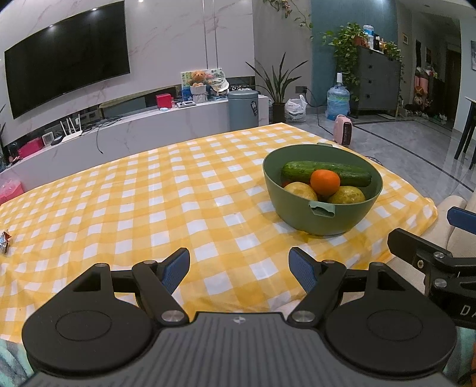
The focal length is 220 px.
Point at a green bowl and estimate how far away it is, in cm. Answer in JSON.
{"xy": [318, 218], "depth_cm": 27.5}
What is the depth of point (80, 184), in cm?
50.6
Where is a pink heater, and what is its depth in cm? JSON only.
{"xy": [342, 126], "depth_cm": 153.5}
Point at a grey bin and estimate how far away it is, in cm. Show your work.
Pixel: (242, 101)
Opposite edges: (228, 110), (258, 109)
Size in the image = sqrt((258 - 228)^2 + (110 - 109)^2) = 30 px
True size: about 23.9 cm
Distance from the camera = focal length * true size / size in the image = 220 * 23.9 / 30 = 175.3 cm
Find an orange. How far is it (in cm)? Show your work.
Pixel: (324, 182)
Opposite edges: (320, 195), (329, 170)
Size in the image = sqrt((329 - 320)^2 + (195 - 170)^2) = 27 px
True size: about 3.9 cm
Distance from the camera = focal length * true size / size in the image = 220 * 3.9 / 27 = 31.8 cm
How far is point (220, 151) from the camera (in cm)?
59.7
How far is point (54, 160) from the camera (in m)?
1.36
